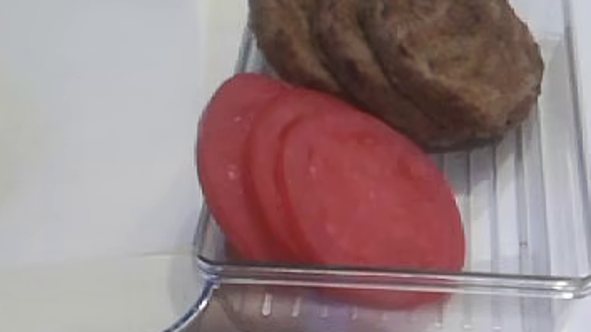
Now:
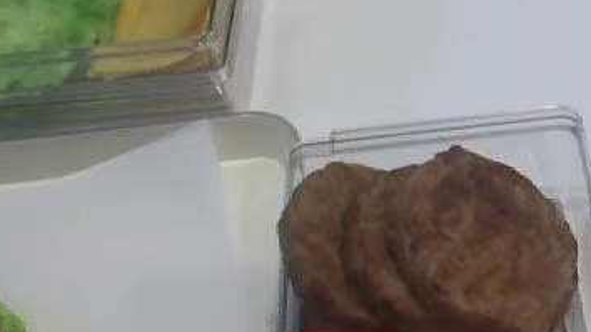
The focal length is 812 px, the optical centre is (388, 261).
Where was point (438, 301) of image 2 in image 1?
[402, 65]
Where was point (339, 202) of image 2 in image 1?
out of view
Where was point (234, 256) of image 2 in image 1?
[198, 45]
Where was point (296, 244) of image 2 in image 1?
out of view
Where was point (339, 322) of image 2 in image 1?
[299, 78]
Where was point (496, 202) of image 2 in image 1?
[470, 8]
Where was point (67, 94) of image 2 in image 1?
out of view
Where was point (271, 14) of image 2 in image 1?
out of view
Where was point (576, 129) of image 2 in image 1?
out of view
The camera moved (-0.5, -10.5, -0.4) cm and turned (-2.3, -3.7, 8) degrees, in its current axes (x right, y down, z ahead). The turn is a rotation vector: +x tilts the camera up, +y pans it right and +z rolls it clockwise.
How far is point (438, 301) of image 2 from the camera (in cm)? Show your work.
Same point in image 1: (402, 65)
Lens distortion: small
Without the rotation = (402, 65) rotated by (2.3, 3.7, -8) degrees = (425, 26)
Parallax in y = 26 - 301 = -275 px
Pixels from centre = 26 - 261 = -235 px
Depth = (focal length · move down - pixels from centre · move ahead) / parallax = (812 · (-10.5) - (-235) · (-0.4)) / (-275) = (-8526 - 94) / (-275) = -8620 / (-275) = 31.3 cm
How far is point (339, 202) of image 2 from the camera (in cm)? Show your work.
Same point in image 1: out of view, so can't triangulate
Depth ≈ 34.8 cm
